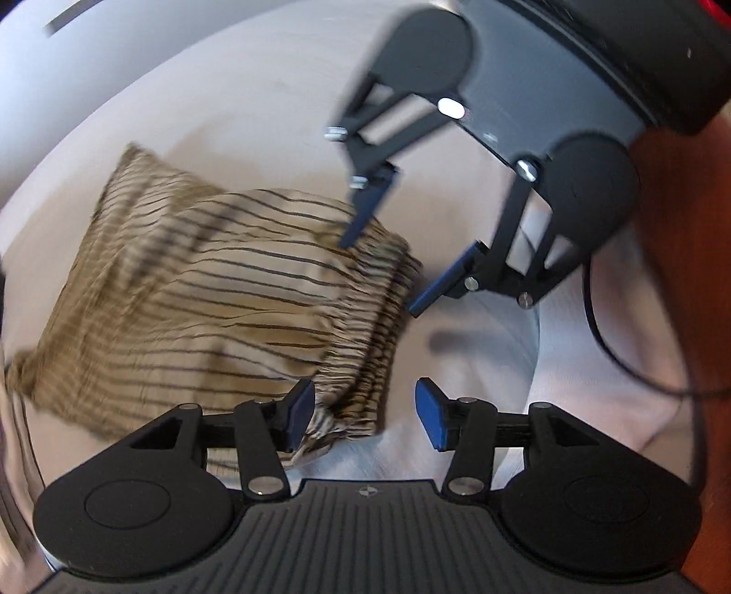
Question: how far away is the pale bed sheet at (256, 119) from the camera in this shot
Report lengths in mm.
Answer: 366 millimetres.

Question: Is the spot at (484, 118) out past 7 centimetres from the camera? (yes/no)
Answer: Yes.

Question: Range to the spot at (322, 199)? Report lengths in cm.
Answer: 24.9 centimetres.

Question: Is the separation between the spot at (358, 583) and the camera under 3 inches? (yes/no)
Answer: Yes.

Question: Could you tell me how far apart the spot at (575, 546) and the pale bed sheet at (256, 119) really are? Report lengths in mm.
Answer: 464 millimetres.

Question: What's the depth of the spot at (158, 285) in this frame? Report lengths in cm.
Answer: 24.1 centimetres.

